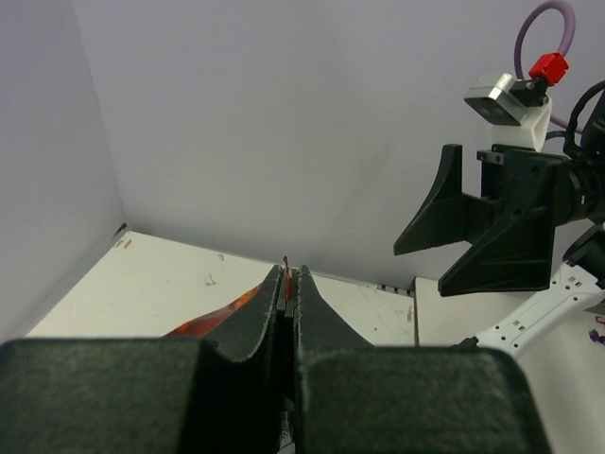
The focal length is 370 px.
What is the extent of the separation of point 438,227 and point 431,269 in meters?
0.527

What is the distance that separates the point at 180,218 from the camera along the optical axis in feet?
3.009

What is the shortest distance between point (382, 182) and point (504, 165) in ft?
1.477

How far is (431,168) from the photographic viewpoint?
2.359 feet

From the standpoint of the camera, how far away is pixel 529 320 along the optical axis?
21.24 inches

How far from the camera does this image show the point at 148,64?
0.703 m

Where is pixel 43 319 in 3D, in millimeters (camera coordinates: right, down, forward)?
(-500, 168, 688)

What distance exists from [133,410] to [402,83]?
68.5cm

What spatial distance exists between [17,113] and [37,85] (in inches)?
2.48

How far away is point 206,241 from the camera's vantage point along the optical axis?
3.095 feet

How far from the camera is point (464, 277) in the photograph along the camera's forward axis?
0.285 meters

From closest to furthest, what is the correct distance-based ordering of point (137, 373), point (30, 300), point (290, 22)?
point (137, 373) < point (290, 22) < point (30, 300)

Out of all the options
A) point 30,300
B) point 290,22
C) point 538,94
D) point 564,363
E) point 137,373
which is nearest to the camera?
point 137,373

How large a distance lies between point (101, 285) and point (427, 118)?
730 mm

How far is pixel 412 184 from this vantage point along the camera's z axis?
0.747 meters

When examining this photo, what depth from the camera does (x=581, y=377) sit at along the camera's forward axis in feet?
2.349

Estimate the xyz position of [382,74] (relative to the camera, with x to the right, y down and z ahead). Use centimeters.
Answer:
(12.7, -26.9, 63.3)

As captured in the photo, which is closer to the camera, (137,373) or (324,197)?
(137,373)

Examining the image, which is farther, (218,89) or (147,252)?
(147,252)

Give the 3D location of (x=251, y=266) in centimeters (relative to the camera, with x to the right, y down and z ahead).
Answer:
(-13.2, 8.4, 86.3)

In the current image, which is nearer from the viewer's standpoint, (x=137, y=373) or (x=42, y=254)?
(x=137, y=373)

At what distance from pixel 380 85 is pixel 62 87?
575mm

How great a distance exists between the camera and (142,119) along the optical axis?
0.775 metres
